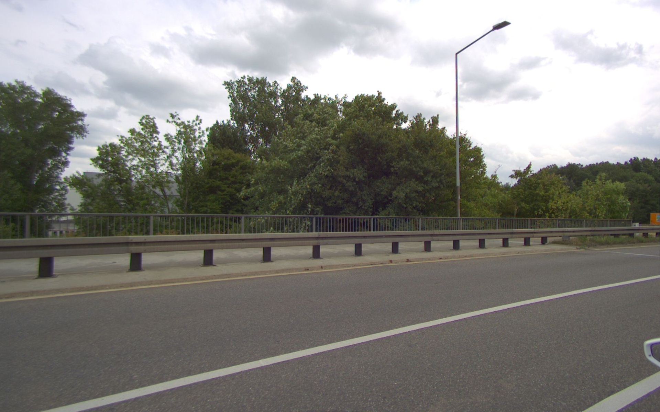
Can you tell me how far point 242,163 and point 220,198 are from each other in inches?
253

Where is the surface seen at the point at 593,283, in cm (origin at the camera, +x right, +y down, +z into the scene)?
(518, 143, 673)

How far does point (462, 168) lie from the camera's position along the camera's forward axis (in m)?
17.7

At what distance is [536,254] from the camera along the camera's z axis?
10765mm

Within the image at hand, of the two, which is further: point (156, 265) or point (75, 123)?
point (75, 123)

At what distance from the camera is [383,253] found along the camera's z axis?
31.0 feet

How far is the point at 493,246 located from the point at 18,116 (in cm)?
9615

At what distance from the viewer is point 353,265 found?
801 centimetres

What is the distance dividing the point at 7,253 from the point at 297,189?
1183 centimetres

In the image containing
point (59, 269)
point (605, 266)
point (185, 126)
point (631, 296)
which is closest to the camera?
point (631, 296)

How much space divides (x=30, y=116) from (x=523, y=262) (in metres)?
106

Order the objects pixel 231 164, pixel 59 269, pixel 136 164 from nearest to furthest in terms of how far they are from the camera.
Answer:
1. pixel 59 269
2. pixel 136 164
3. pixel 231 164

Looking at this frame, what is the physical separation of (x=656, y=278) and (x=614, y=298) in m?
2.95

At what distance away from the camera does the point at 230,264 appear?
724 cm

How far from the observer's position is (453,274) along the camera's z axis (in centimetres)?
727

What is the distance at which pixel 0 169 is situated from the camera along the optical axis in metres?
67.0

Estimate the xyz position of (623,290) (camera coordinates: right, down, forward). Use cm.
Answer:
(539, 146, 627)

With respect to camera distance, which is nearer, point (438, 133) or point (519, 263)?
point (519, 263)

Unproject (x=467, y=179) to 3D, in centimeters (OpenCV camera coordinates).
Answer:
(744, -154, 1867)

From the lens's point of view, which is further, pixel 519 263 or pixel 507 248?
pixel 507 248

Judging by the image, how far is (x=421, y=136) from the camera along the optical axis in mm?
16811

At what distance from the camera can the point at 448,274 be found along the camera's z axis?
24.1 feet

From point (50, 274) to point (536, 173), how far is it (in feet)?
99.1
